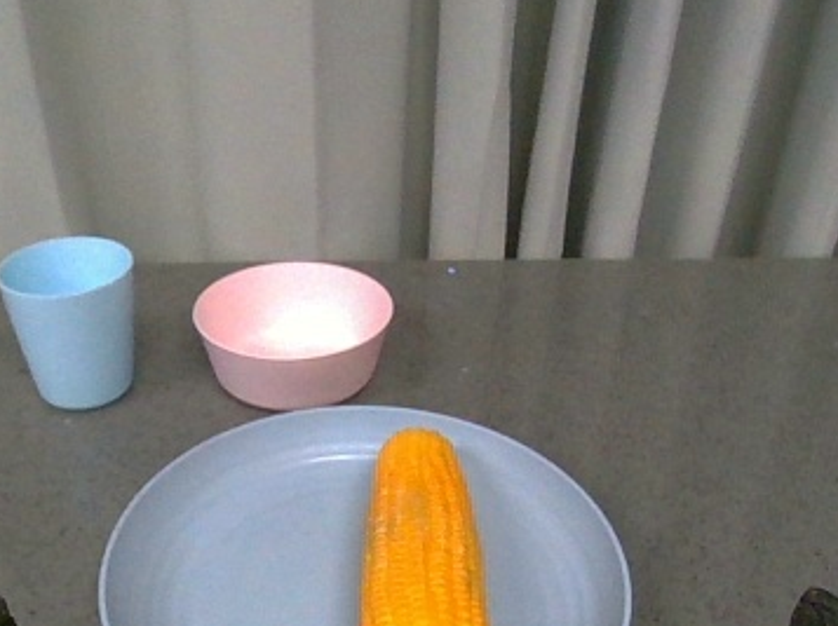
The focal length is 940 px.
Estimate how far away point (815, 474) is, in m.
0.49
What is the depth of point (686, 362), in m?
0.59
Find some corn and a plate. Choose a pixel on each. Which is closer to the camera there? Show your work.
Corn: pixel (421, 575), depth ≈ 36.3 cm
Plate: pixel (231, 587), depth ≈ 41.8 cm
Compare the depths: 36.3 < 41.8
Closer to the camera: corn
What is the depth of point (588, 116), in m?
0.67
